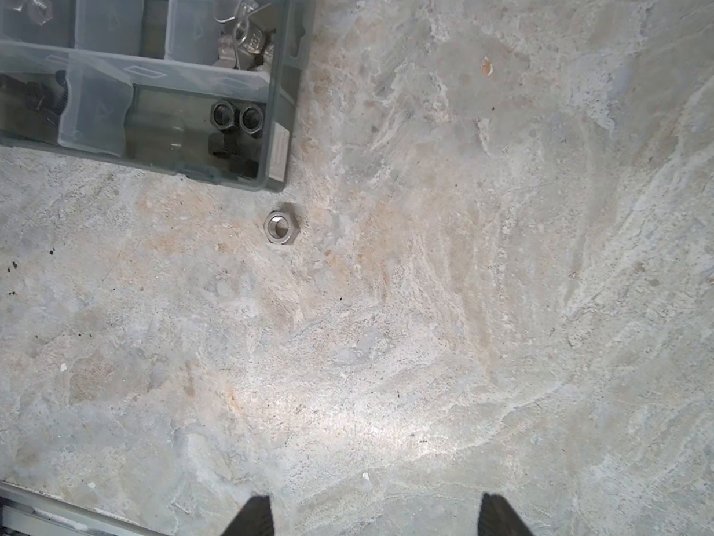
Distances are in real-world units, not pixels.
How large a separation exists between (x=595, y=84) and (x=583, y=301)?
136mm

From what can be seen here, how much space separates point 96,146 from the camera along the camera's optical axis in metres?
0.331

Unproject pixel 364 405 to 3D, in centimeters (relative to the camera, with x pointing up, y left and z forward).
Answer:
(-10.5, -0.6, 30.8)

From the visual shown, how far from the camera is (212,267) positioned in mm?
338

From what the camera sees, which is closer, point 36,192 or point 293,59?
point 293,59

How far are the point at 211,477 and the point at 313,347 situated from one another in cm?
15.1

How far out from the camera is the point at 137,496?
0.366 metres

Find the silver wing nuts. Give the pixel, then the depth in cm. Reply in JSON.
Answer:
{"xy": [248, 43], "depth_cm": 29.7}

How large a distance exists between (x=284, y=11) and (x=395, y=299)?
202mm

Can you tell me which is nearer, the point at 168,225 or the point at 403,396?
the point at 403,396

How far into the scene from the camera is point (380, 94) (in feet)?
0.977

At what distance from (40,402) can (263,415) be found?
9.44 inches

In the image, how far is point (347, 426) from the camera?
0.312 meters

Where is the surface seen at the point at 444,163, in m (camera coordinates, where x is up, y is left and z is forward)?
(0.070, -0.064, 0.288)

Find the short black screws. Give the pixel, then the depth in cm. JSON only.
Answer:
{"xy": [31, 91], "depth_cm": 35.6}

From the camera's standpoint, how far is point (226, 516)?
13.51 inches

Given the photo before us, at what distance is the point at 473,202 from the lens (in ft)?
0.929

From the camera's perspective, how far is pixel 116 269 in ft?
1.187

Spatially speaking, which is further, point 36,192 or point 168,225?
point 36,192

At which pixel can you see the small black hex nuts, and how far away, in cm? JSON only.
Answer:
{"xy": [222, 117], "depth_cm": 31.8}
